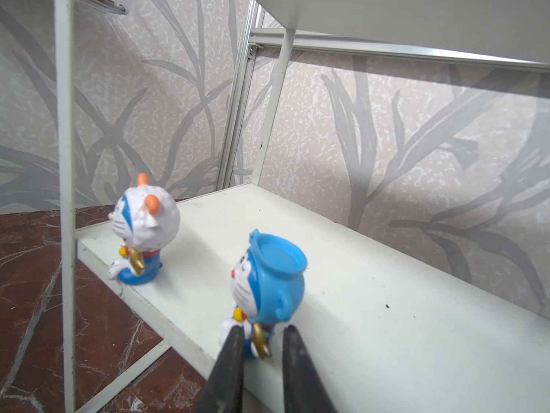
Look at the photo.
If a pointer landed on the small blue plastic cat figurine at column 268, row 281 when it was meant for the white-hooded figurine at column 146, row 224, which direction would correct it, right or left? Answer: Left.
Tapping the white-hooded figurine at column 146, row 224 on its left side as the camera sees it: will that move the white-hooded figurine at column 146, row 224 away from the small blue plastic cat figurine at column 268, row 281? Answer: No.
